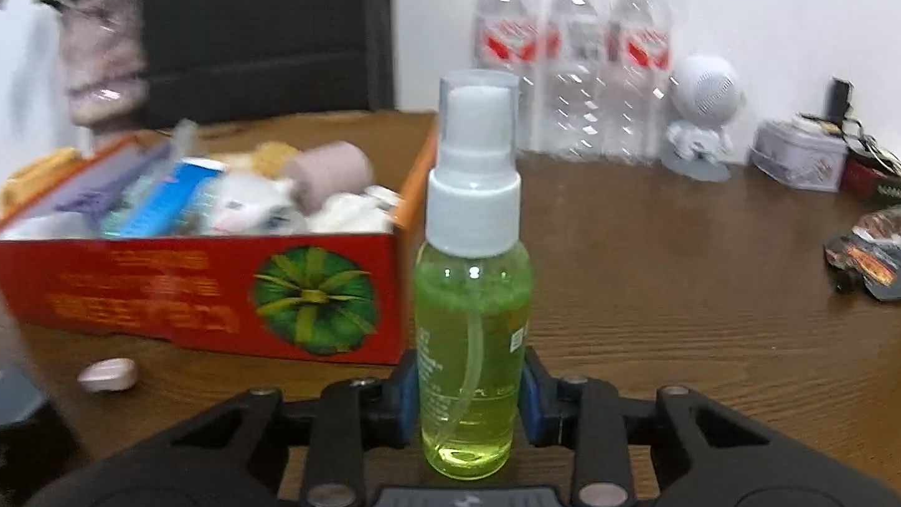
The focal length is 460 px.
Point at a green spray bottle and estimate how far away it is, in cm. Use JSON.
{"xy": [474, 268], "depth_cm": 10.7}
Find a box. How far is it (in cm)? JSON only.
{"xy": [802, 159], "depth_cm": 42.9}
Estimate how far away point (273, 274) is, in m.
0.186
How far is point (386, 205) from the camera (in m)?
0.304
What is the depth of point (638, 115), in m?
0.468
